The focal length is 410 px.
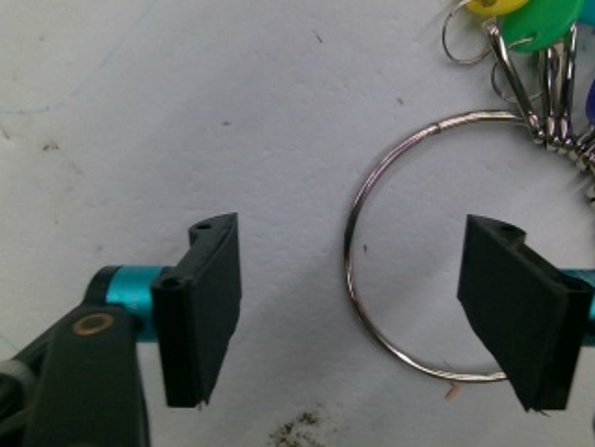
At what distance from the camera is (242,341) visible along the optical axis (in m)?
0.13

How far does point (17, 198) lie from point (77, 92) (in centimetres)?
3.9

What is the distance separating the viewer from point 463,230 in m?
0.13

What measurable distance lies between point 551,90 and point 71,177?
0.491 feet

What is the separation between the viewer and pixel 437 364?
13.2cm

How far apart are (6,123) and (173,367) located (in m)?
0.11

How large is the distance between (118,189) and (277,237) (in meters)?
0.05

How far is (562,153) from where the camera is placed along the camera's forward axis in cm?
12.3

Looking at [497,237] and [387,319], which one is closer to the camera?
[497,237]

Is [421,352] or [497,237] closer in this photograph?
[497,237]

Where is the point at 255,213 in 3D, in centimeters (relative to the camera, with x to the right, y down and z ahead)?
(-1.3, -0.3, 13.0)

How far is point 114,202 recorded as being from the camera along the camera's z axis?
0.13 m

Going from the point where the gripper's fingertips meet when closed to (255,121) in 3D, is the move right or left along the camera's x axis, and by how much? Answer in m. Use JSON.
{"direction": "left", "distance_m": 0.027}

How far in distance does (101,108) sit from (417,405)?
14.0 cm

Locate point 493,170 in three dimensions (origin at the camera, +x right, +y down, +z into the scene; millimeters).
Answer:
(62, -17, 125)

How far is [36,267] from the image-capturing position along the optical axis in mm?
134

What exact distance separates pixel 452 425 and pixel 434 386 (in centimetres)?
1.5

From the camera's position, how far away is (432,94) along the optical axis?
12.4 centimetres

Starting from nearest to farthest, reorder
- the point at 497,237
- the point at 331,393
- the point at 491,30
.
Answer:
the point at 497,237 < the point at 491,30 < the point at 331,393

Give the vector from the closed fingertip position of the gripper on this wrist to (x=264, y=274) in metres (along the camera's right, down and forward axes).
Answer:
(-0.024, 0.009, 0.018)

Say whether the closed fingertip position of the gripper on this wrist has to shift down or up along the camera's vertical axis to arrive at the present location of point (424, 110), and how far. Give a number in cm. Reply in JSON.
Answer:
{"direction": "up", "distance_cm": 4.3}

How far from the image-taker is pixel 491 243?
8.4 cm

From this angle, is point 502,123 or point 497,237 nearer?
point 497,237

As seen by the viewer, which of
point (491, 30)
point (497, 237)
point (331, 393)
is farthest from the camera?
point (331, 393)

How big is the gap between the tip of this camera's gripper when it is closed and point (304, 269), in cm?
2.2

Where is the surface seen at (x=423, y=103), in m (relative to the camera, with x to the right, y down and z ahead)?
(0.039, -0.037, 0.124)

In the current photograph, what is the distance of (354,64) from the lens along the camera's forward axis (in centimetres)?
12.4
